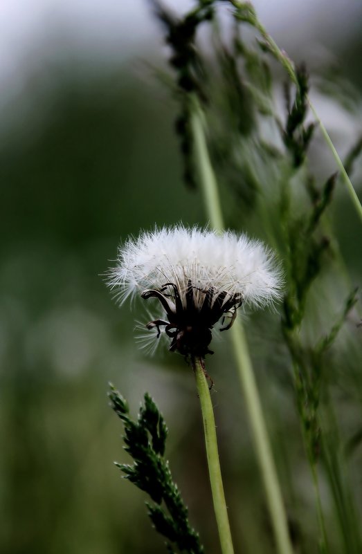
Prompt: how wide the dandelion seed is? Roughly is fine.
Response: 0.03 meters

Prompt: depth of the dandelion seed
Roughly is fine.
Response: 0.16 meters

